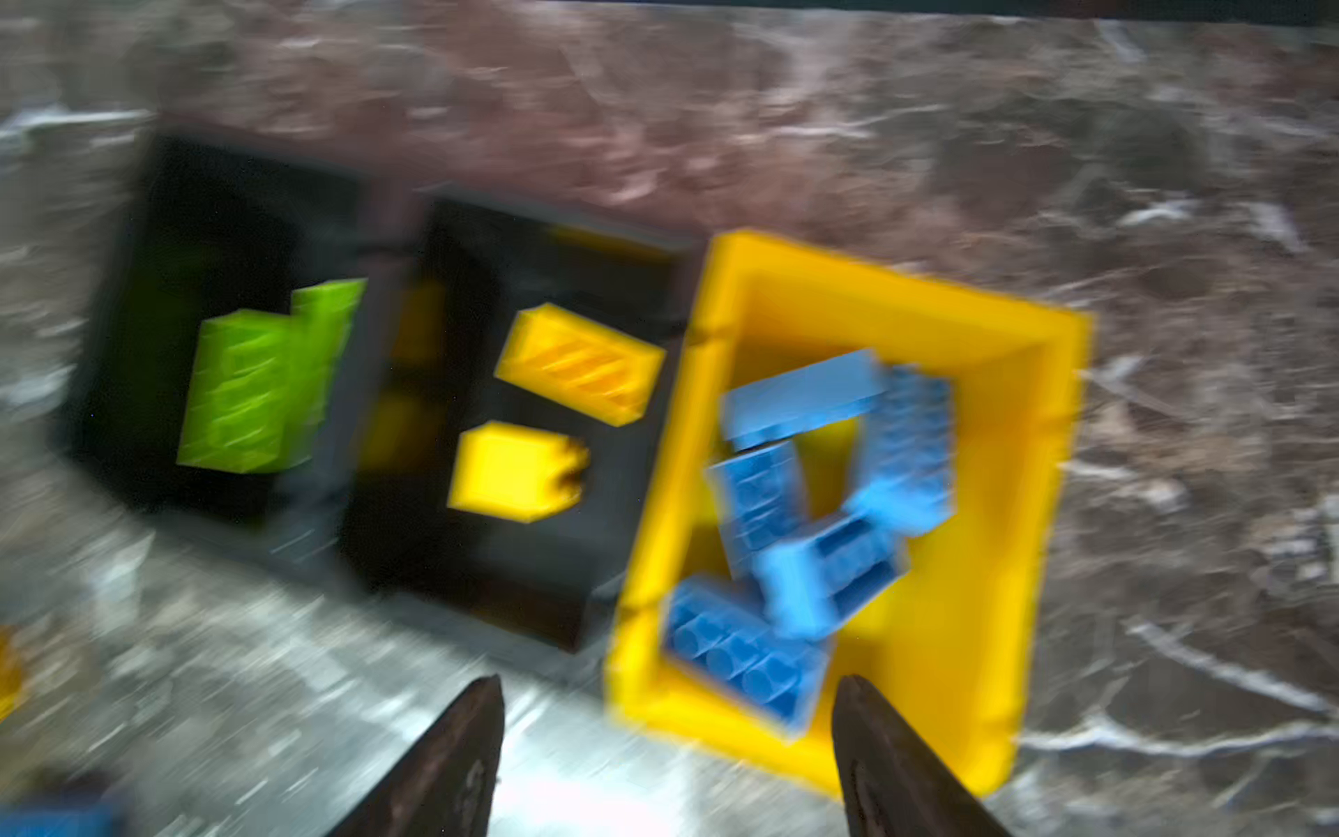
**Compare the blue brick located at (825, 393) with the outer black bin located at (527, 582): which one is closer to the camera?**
That would be the blue brick.

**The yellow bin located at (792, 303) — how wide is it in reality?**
Somewhere near 128 millimetres.

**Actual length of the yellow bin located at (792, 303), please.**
179 millimetres, roughly.

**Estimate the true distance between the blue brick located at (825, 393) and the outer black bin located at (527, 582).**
That's roughly 168 millimetres.

